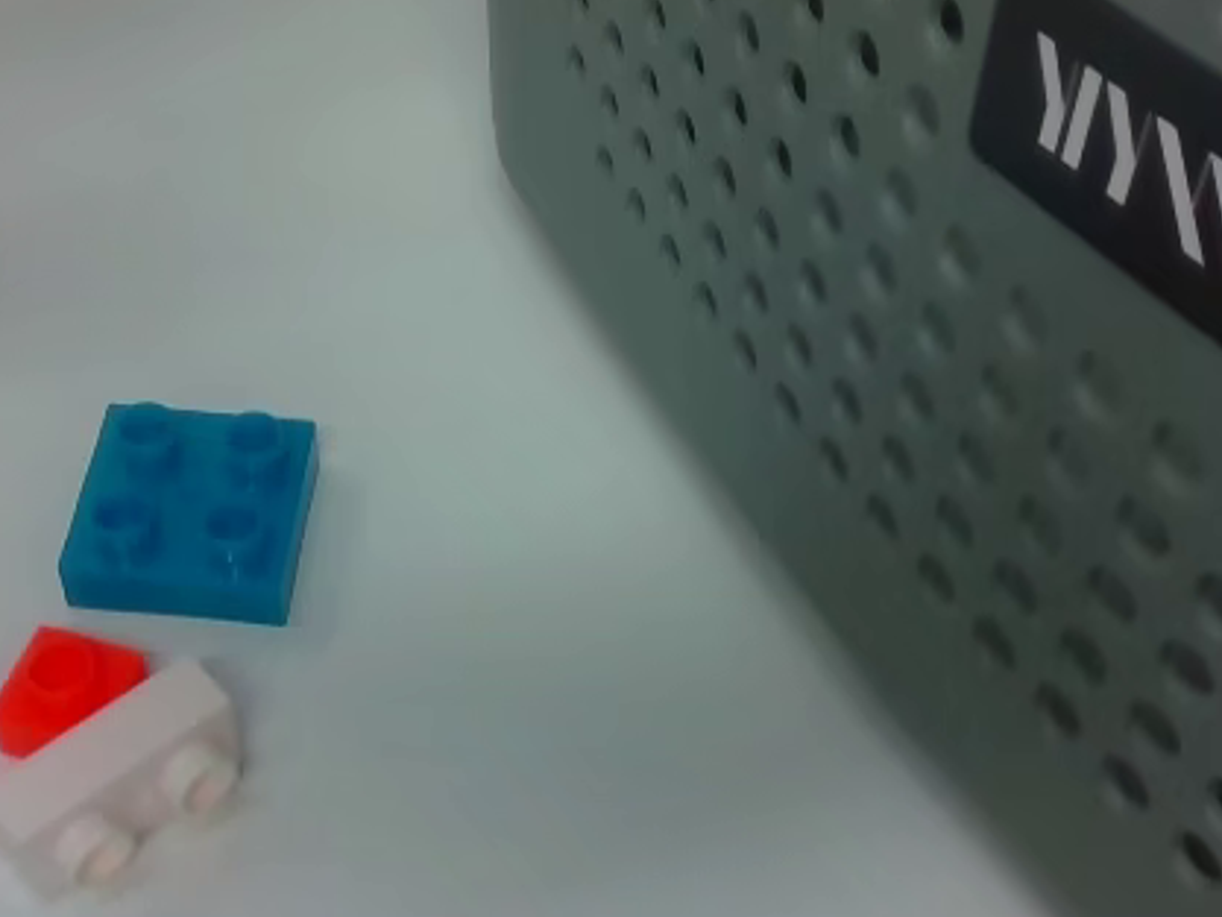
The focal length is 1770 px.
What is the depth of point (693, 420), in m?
0.24
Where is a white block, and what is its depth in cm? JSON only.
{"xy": [68, 812], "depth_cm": 21.4}
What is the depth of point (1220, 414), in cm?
14.7
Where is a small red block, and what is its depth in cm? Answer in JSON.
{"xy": [68, 675], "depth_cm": 22.9}
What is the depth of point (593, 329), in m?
0.28
